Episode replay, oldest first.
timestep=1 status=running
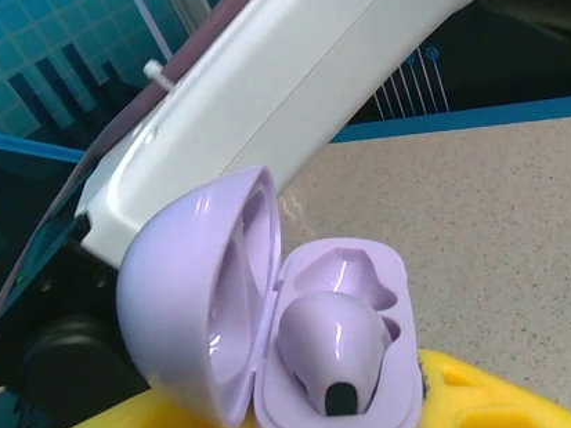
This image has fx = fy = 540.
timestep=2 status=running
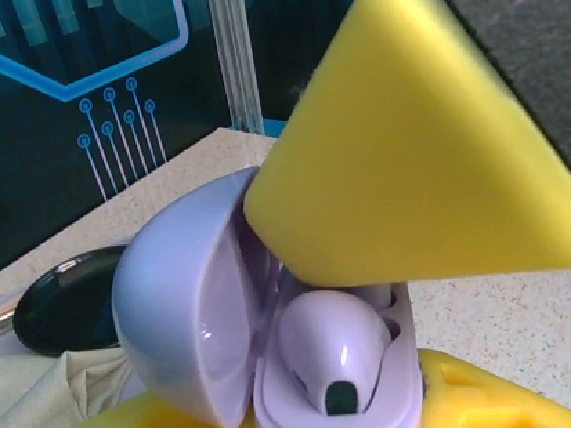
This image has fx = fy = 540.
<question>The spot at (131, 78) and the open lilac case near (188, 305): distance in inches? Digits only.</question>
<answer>27.8</answer>
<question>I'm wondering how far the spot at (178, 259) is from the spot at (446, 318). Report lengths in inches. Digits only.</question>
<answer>17.5</answer>
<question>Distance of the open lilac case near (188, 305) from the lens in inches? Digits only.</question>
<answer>2.3</answer>
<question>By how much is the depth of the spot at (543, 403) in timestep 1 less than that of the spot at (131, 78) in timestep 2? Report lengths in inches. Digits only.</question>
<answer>25.4</answer>
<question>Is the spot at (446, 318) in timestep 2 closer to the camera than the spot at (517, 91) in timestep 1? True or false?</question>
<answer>True</answer>
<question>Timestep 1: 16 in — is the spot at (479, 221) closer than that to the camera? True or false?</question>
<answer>False</answer>
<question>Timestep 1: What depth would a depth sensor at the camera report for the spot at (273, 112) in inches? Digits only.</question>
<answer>7.3</answer>
